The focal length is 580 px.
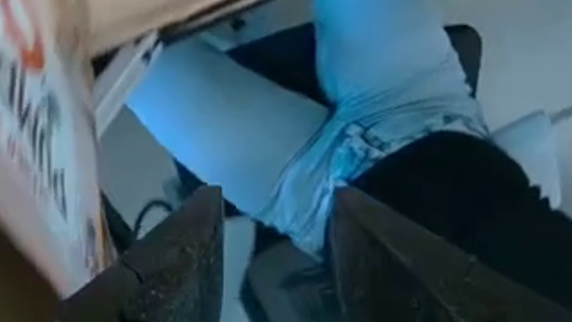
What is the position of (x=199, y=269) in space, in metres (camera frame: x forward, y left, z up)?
(0.074, 0.011, -0.014)

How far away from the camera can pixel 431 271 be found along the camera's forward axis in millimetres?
75

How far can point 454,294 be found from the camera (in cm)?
6.9

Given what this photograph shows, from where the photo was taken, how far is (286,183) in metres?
0.882

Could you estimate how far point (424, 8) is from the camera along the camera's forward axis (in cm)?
93.4

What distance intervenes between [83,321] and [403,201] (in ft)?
2.436

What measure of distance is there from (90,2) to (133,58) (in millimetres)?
53

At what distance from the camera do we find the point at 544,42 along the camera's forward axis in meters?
2.085

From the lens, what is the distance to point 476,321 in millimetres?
64

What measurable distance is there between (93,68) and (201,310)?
0.387m

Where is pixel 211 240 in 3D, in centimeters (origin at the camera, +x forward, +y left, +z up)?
(8.4, 1.1, -1.1)

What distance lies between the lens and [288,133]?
0.884 metres

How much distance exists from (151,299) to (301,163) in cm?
81.6

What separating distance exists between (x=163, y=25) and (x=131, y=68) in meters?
0.043

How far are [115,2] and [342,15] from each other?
57.0 centimetres

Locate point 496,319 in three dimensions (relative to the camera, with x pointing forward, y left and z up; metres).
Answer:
(0.064, -0.021, -0.016)

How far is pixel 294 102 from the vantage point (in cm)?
91.3

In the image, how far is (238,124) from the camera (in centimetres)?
87.6
